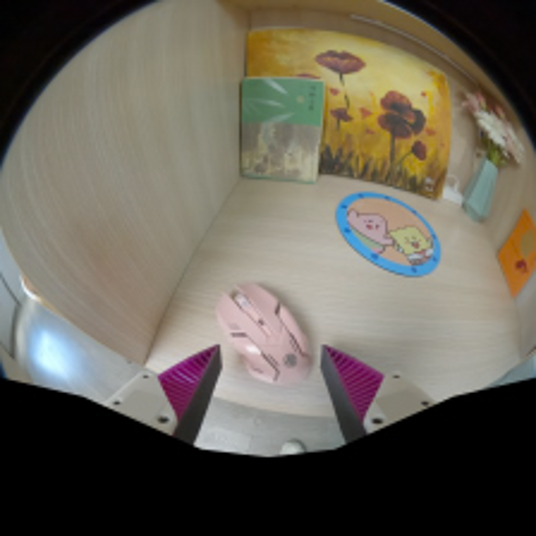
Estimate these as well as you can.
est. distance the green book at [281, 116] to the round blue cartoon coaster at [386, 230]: 29.6 centimetres
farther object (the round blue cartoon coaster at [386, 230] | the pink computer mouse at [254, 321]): the round blue cartoon coaster
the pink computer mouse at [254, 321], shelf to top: 4.1 centimetres
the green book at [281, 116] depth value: 33.4 centimetres
